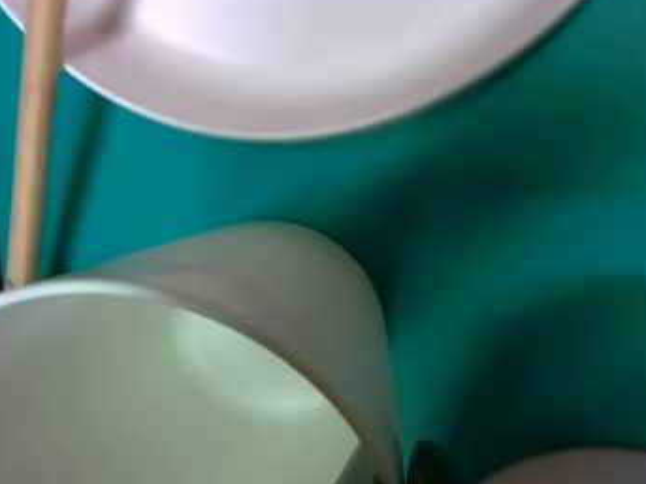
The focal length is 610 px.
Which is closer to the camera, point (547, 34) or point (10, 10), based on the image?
point (547, 34)

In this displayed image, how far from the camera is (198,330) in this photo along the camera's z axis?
0.499ft

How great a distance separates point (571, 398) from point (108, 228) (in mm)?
138

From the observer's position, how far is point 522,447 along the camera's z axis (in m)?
0.154

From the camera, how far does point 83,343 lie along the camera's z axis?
122 millimetres

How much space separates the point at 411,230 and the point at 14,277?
0.368 feet

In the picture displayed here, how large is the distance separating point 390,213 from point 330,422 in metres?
0.055

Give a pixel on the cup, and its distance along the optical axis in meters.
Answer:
[123,422], 0.129 meters

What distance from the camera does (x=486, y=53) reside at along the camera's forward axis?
12.5cm

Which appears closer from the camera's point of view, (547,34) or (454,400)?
(547,34)

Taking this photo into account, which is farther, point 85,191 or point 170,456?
point 85,191

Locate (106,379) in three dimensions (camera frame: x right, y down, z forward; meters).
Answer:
(-0.043, 0.028, 0.128)

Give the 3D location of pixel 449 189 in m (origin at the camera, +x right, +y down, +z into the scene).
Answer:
(0.032, -0.013, 0.149)

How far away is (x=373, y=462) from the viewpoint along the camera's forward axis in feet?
0.258

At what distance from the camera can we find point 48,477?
0.112 meters

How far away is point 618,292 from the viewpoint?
139mm

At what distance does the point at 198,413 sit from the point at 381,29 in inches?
3.91

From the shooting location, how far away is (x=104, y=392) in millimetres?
127
